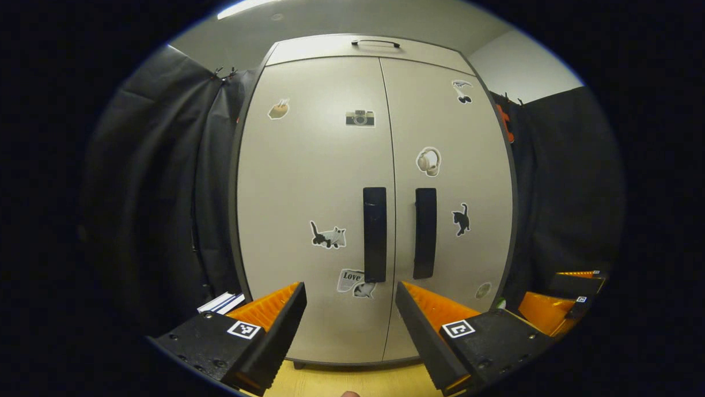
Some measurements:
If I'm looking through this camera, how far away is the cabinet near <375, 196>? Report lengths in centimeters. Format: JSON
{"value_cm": 22.3}
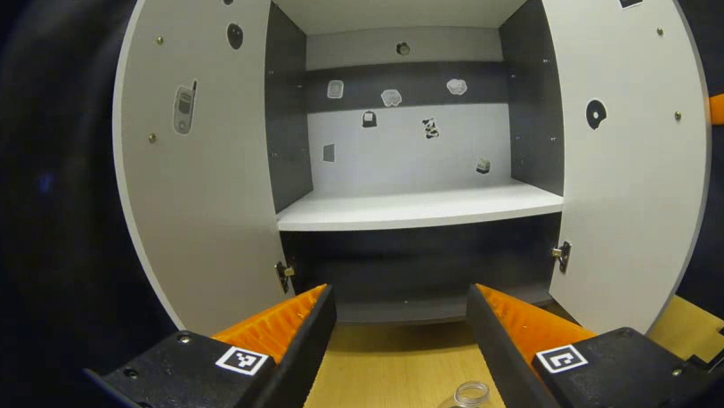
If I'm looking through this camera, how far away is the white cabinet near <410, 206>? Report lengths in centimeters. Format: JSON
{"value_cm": 44.7}
